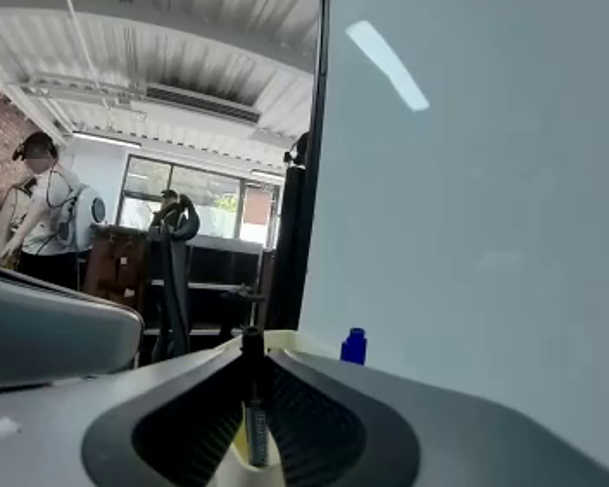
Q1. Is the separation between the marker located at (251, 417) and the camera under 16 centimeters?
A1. Yes

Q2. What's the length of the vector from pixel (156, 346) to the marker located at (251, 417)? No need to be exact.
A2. 94 centimeters

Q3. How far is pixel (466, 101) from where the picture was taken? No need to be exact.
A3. 14 centimeters

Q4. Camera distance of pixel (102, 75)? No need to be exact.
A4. 219 centimeters

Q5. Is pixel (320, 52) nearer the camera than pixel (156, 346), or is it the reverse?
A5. Pixel (320, 52)

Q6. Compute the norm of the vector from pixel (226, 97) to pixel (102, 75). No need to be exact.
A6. 162 centimeters

